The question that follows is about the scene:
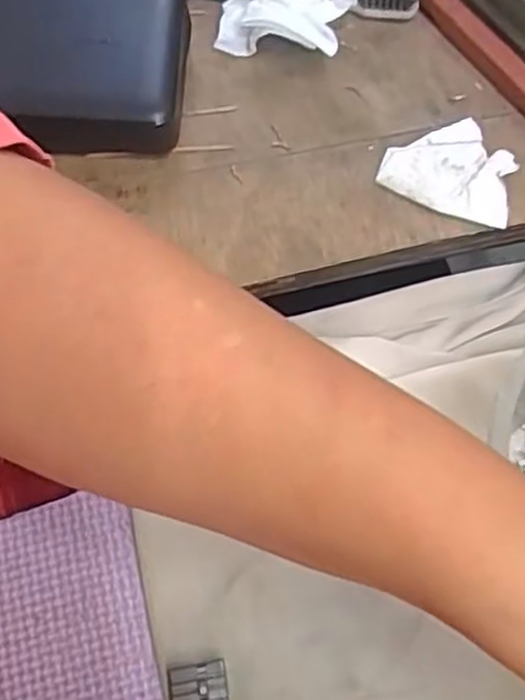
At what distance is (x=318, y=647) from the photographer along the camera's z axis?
0.269 meters

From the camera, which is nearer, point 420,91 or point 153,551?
point 153,551

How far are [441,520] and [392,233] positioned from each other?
17.1cm

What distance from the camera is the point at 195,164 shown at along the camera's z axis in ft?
1.022

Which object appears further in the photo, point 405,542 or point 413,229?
point 413,229

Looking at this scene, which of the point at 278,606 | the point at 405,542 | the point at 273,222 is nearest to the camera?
the point at 405,542

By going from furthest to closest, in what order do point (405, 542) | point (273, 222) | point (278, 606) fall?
1. point (273, 222)
2. point (278, 606)
3. point (405, 542)

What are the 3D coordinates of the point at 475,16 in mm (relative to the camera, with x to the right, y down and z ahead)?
(92, -144, 321)

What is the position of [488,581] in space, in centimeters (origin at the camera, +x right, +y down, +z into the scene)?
(4.3, 4.4, 14.4)

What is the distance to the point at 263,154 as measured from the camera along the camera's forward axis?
31.2 centimetres

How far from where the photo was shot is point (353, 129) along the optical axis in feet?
1.042

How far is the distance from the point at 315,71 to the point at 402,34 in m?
0.045

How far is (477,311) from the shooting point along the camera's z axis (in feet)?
1.055

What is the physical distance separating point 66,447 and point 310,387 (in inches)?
2.30

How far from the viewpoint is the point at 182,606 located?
0.276 metres

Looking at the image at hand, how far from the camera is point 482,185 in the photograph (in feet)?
0.987

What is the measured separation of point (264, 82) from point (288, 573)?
0.203m

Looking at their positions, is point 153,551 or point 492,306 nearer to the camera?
point 153,551

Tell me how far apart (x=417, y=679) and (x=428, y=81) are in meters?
0.238

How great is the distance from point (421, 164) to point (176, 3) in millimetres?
120

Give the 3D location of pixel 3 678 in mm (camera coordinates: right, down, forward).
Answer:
(-90, 114, 271)

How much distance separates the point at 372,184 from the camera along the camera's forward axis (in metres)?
0.307

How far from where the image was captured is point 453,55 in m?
0.328
